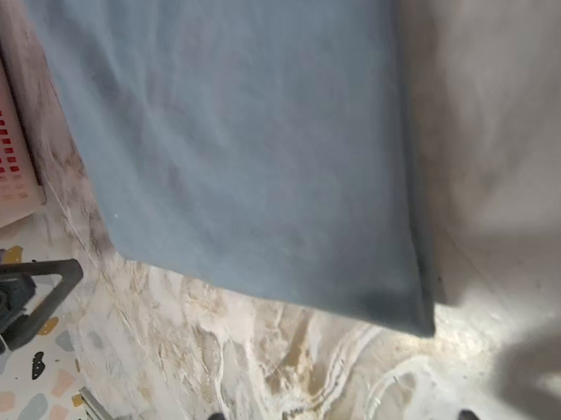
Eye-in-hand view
Along the camera's viewing axis, the surface at 97,69 is 190 millimetres out.
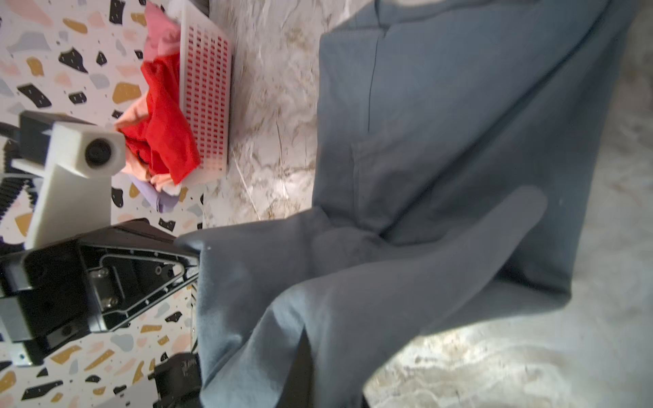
Along the camera's viewing axis, the surface at 496,329 is 182 millimetres out.
